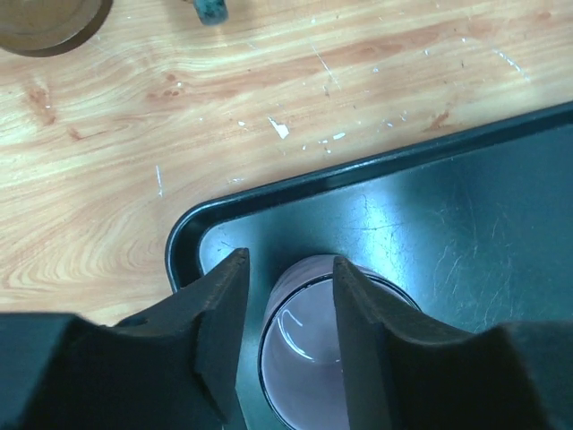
Left or right of the gripper: the bare dark brown coaster near 46,23? Answer: Left.
Which side of the fingers is the mauve cup near 313,357 on, and how far over? Measure in centimetres. Answer: Right: 1.6 centimeters.
Robot self-check: advance 7 centimeters in gripper direction; still short of the bare dark brown coaster near 46,23? Reply YES or NO. Answer: YES.
